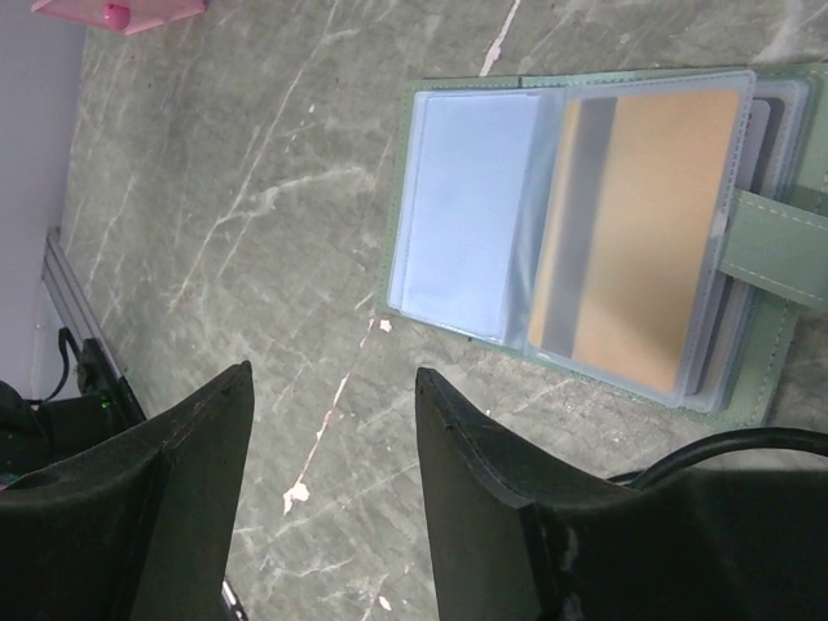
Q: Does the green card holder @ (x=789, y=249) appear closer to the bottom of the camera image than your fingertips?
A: No
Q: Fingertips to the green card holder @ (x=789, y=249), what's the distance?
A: About 12.3 centimeters
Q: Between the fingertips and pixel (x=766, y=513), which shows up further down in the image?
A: Pixel (x=766, y=513)
